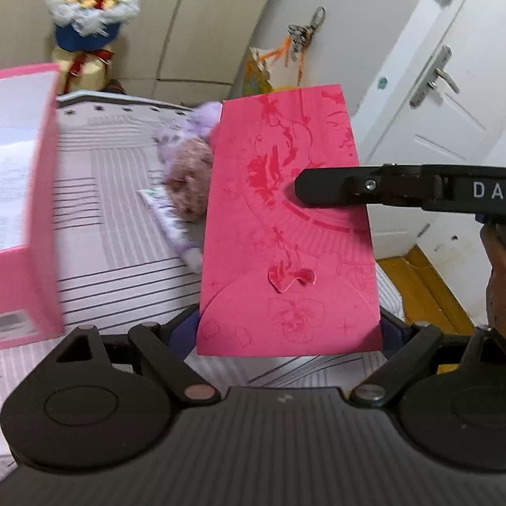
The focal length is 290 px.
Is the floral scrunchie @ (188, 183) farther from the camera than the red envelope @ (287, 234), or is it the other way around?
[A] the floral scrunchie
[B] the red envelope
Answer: [A] the floral scrunchie
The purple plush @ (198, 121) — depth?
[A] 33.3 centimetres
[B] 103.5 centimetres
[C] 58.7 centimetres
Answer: [A] 33.3 centimetres
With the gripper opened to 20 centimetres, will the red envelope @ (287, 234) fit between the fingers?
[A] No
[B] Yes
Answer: [B] Yes
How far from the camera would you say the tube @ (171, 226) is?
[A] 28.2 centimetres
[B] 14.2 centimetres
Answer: [A] 28.2 centimetres
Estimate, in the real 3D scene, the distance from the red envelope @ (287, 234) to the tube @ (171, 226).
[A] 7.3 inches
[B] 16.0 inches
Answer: [A] 7.3 inches
